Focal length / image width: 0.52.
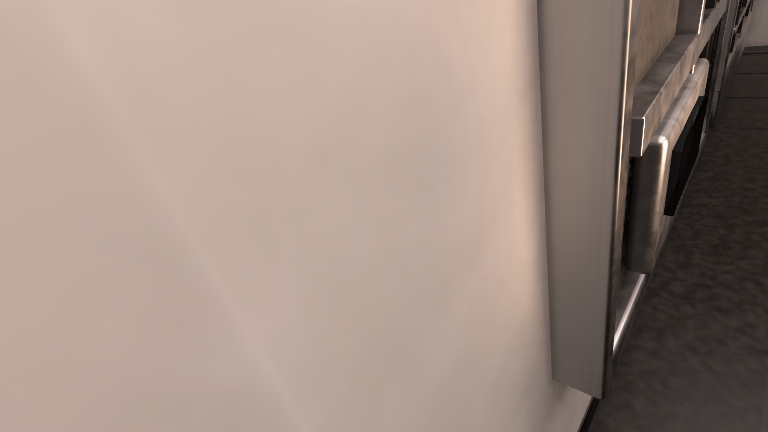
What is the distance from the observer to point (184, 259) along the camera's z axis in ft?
0.887

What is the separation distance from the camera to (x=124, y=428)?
26.1 cm

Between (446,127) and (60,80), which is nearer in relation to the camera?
(60,80)

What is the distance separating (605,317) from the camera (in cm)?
81.7

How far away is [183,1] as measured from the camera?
0.242m

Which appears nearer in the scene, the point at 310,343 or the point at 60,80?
the point at 60,80

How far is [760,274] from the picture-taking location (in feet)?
6.248

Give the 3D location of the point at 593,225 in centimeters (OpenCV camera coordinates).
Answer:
(36.9, 1.7, 72.2)

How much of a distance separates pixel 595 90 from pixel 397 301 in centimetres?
43.0

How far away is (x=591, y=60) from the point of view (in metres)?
0.582

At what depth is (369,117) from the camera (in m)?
0.375

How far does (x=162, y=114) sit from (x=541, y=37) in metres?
0.554

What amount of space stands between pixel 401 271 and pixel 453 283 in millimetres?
124

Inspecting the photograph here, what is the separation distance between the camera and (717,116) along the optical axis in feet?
10.266

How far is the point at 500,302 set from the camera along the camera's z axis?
68.8 centimetres

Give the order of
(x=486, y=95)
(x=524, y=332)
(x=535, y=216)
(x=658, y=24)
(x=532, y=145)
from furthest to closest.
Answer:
(x=658, y=24) > (x=524, y=332) > (x=535, y=216) > (x=532, y=145) > (x=486, y=95)

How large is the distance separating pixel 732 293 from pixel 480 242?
6.368 feet

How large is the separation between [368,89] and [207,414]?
293 mm

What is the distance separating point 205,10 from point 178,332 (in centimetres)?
20.8

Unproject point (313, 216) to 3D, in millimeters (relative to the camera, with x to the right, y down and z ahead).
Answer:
(-60, 0, 347)

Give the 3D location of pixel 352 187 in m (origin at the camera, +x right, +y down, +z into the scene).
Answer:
(-0.029, -0.026, 0.375)

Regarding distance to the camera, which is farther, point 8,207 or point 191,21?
point 191,21

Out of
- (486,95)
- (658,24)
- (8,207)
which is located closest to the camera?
(8,207)
